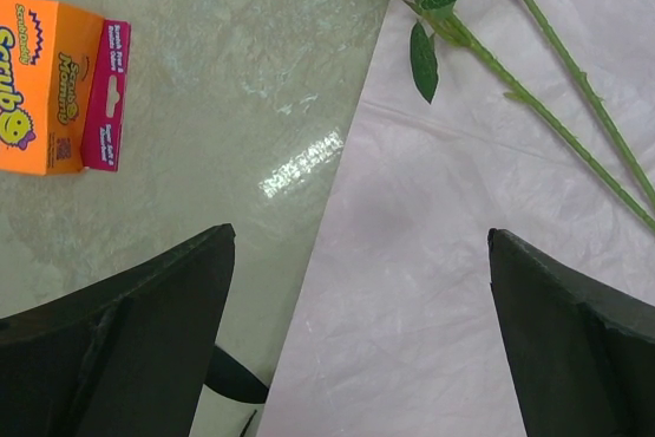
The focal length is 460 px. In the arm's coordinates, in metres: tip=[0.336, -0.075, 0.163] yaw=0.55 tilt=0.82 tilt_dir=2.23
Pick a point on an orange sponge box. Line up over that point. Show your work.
Orange sponge box: at (48, 38)
Spot straight below the gripper: (395, 193)
Error right in the picture: about -0.198 m
Error up in the picture: about 0.092 m
Picture right, in the arm's axes = (cos(yaw), sin(yaw)) = (cos(0.55), sin(0.55)) = (0.853, 0.523)
Picture up, in the arm's axes = (-sin(yaw), cos(yaw)) = (-0.523, 0.853)
Move = error right * picture right + error up * picture up = -0.198 * (0.853, 0.523) + 0.092 * (-0.523, 0.853) = (-0.217, -0.025) m
Target = tip + move = (0.336, -0.075) + (-0.217, -0.025) = (0.119, -0.100) m
Length of the move = sqrt((-0.217)^2 + (-0.025)^2) = 0.218 m
Lined up to begin with (within 0.02 m)? 0.218 >= 0.02, so no
